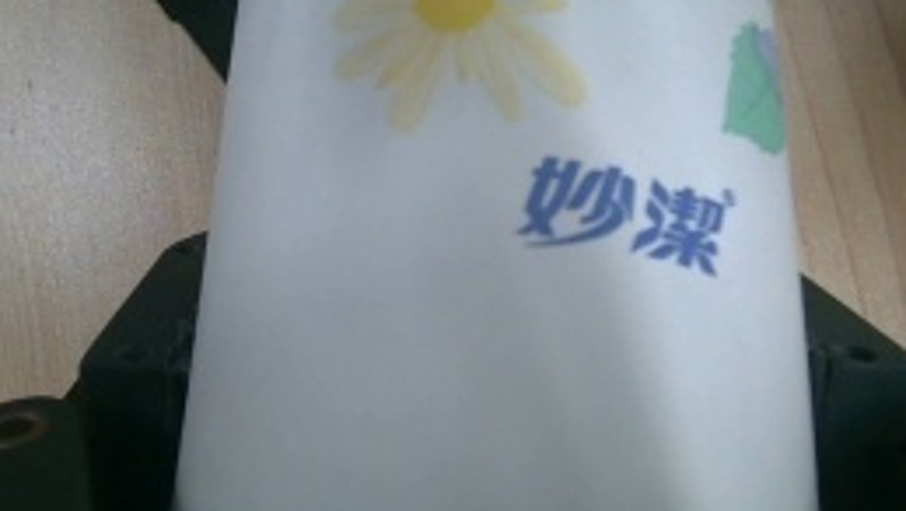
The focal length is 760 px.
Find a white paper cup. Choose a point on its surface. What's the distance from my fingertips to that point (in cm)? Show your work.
Where the fingertips would meet: at (450, 278), depth ≈ 11.2 cm
White paper cup: at (491, 197), depth ≈ 5.5 cm
Ahead = object depth - fingertip depth = 5.5 - 11.2 = -5.7 cm
Right of the fingertips ≈ -0.1 cm
Down from the fingertips ≈ -0.9 cm
Total distance = sqrt(ahead^2 + right^2 + down^2) = sqrt((-5.7)^2 + (-0.1)^2 + (-0.9)^2) = 5.8 cm
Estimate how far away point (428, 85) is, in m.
0.057
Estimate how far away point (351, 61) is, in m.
0.060
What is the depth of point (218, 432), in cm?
6.2
